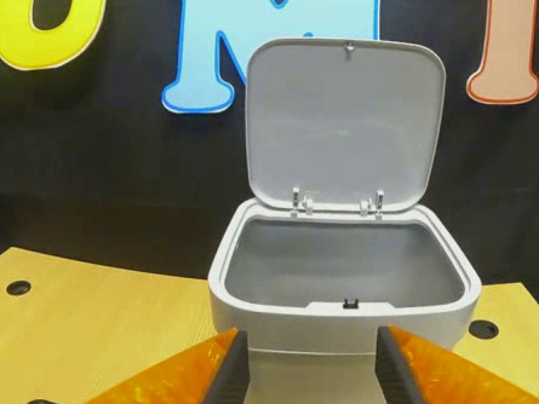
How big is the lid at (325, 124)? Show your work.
True size ~ 18.6 cm
Edges: (245, 120), (437, 130)
Size in the image = sqrt((437 - 245)**2 + (130 - 120)**2) = 192 px
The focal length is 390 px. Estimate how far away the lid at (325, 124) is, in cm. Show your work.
Depth = focal length * true size / size in the image = 390 * 18.6 / 192 = 37.8 cm
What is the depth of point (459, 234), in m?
0.63
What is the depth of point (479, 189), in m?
0.60
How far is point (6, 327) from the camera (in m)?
0.43
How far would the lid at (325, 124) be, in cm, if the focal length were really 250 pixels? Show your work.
Depth = focal length * true size / size in the image = 250 * 18.6 / 192 = 24.2 cm
